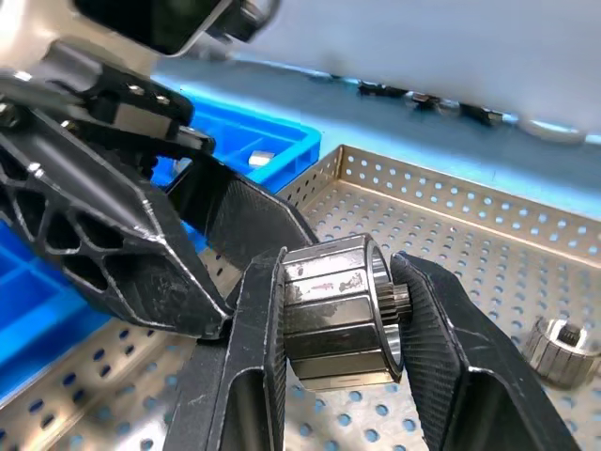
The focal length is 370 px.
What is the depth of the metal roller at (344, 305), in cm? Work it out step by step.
Physical size ≈ 3.5 cm
Edge pixels: (336, 239), (355, 386)
Size in the image = √((355 - 336)² + (386 - 239)²) = 148 px
Depth = focal length × physical size / size in the image = 370 × 3.5 / 148 = 8.8 cm
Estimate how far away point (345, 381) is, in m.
0.09
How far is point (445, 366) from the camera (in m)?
0.06
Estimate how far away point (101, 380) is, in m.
0.18
